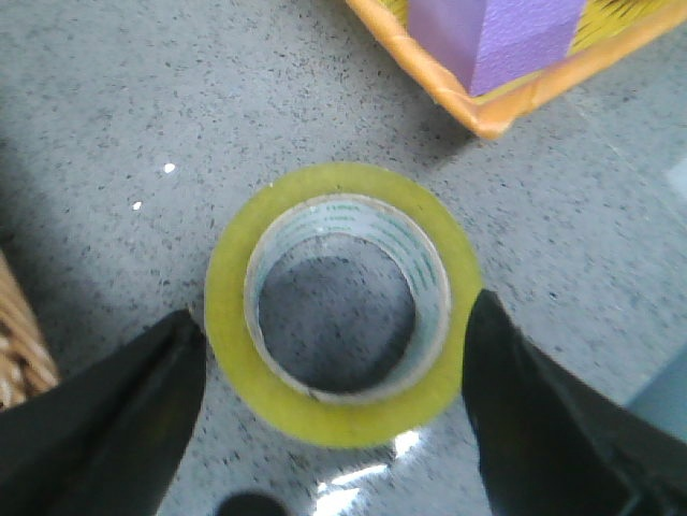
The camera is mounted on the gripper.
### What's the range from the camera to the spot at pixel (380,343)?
From the lens, the spot at pixel (380,343) is about 24.9 cm away.

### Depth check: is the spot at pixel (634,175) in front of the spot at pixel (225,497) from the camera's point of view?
nope

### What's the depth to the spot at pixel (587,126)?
From where the picture was taken, the spot at pixel (587,126) is about 29.7 cm away.

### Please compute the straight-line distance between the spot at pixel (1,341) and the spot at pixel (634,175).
In the real scene, the spot at pixel (1,341) and the spot at pixel (634,175) are separated by 30.1 cm, point to point.

